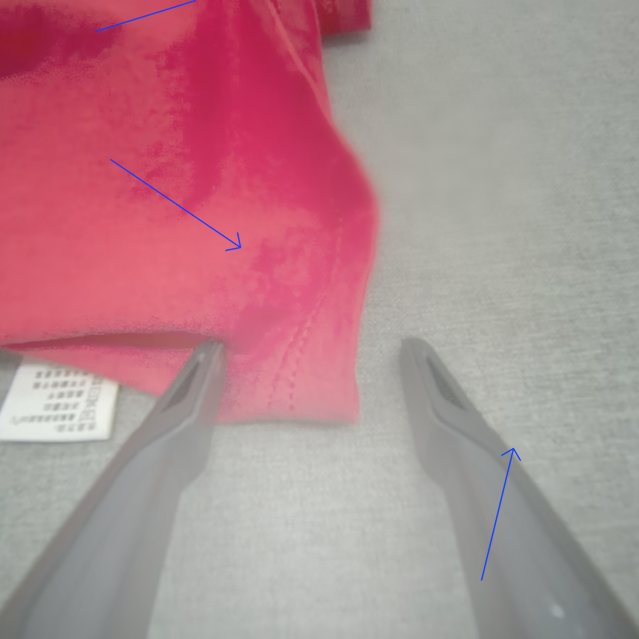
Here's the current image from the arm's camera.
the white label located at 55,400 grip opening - 18mm
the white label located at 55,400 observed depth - 101mm
